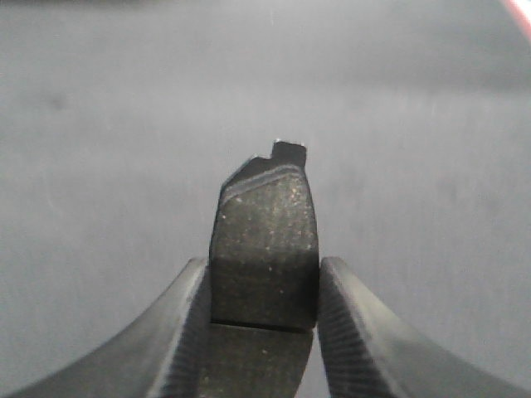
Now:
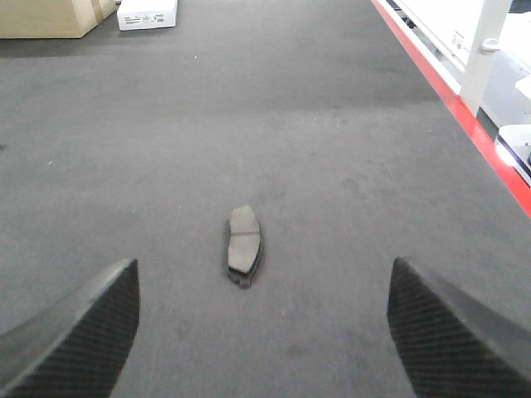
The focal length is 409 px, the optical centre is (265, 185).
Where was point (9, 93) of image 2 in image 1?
[77, 42]
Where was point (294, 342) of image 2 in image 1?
hidden
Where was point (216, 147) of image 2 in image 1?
[286, 122]
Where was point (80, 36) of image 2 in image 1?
out of view
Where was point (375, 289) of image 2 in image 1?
[472, 329]
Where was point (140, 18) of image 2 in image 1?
out of view
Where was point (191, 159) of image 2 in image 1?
[257, 134]
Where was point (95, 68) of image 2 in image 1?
[166, 23]
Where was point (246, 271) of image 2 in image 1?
hidden
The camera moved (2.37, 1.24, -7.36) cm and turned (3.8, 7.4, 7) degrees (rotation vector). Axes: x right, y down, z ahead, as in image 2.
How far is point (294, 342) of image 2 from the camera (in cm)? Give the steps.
Match in image 1: hidden, so can't triangulate
Depth by eye ~ 36.6 cm
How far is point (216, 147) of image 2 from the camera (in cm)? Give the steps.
Match in image 1: (286, 122)
Lens distortion: small
Without the rotation = (286, 122) rotated by (-3.8, -7.4, -7) degrees = (227, 151)
Disparity in x = 227 - 216 = 11 px
Pixels from centre = 227 - 265 = -38 px
Depth = (focal length * move right - pixels from centre * move ahead) / disparity = (409 * 2.37 - (-38) * (-7.36)) / 11 = (969.33 - 279.68) / 11 = 689.65 / 11 = 62.7 cm
